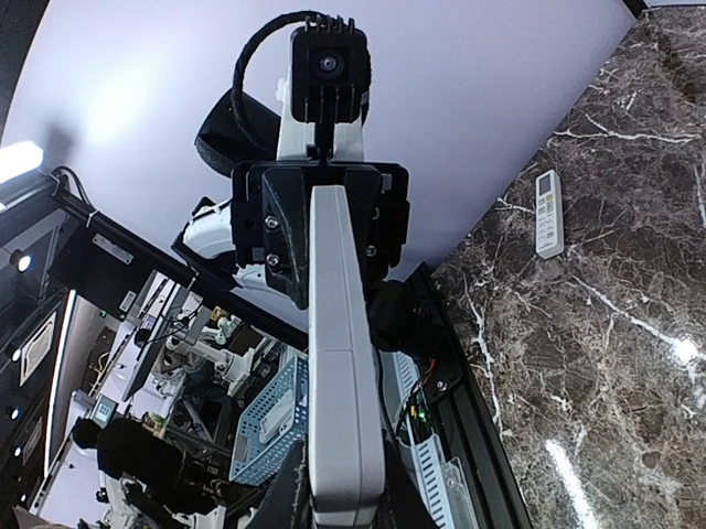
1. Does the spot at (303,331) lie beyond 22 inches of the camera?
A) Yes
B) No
A) Yes
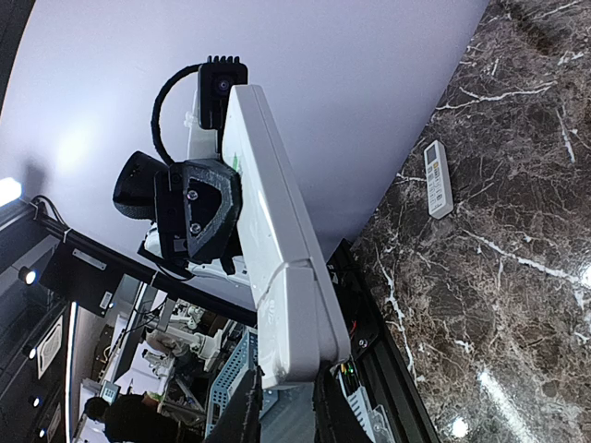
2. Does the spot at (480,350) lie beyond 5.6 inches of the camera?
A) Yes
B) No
A) Yes
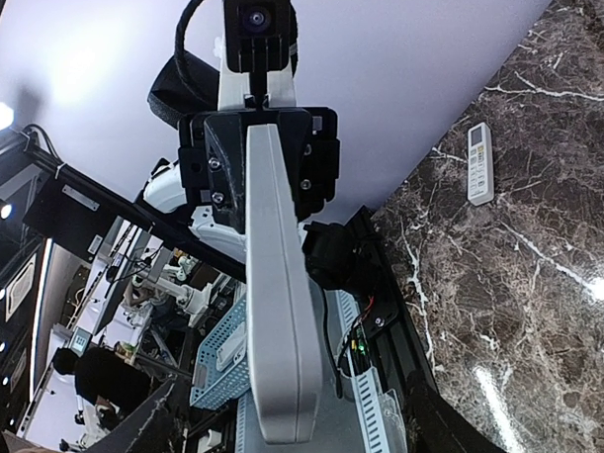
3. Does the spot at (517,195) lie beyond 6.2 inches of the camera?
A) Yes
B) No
A) Yes
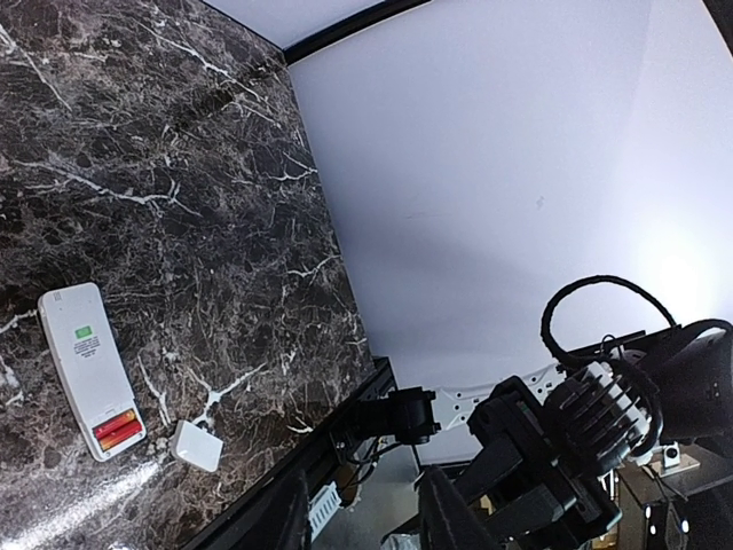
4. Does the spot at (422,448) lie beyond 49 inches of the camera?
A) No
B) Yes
A) No
